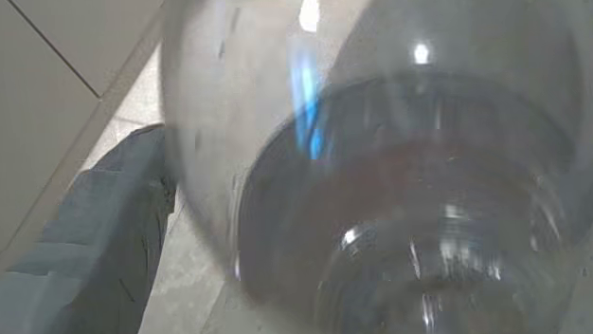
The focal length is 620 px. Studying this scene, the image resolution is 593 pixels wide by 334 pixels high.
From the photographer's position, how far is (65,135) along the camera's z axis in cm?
151.7

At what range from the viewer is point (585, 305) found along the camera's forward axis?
8.63 inches

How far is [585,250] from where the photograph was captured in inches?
9.07

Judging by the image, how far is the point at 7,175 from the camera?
143.2cm

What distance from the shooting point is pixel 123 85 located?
1604 mm

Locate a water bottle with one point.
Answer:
(394, 204)

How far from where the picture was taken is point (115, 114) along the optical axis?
5.395 ft

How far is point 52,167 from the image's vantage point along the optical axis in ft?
5.02

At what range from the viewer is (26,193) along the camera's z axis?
148.2 cm
